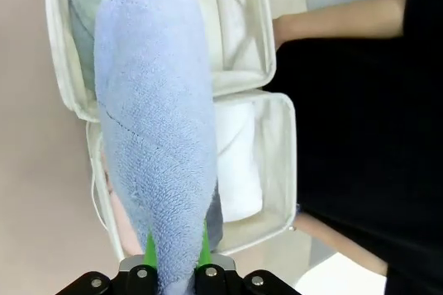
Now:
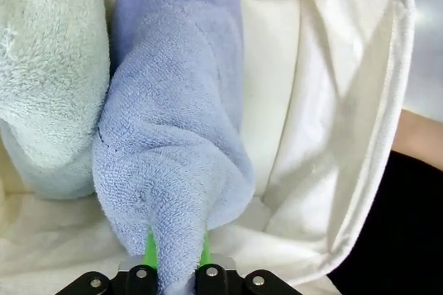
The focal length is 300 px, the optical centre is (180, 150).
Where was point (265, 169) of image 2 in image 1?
[219, 60]
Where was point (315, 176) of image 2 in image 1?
[245, 47]
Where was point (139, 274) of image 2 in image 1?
on the gripper
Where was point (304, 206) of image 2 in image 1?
[245, 61]
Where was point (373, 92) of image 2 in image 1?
out of view
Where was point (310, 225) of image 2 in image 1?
[251, 67]
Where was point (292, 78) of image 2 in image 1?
[217, 8]
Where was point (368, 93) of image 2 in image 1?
out of view
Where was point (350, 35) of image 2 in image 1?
out of view
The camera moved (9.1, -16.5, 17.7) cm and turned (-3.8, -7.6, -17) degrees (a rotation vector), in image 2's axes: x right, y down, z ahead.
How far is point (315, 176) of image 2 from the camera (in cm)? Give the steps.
Same point in image 1: (245, 47)
Lens distortion: too large to triangulate
Depth by eye ≈ 23.4 cm
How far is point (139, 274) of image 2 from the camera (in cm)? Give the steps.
Same point in image 1: it moves with the camera, so can't triangulate
Depth by eye ≈ 10.1 cm
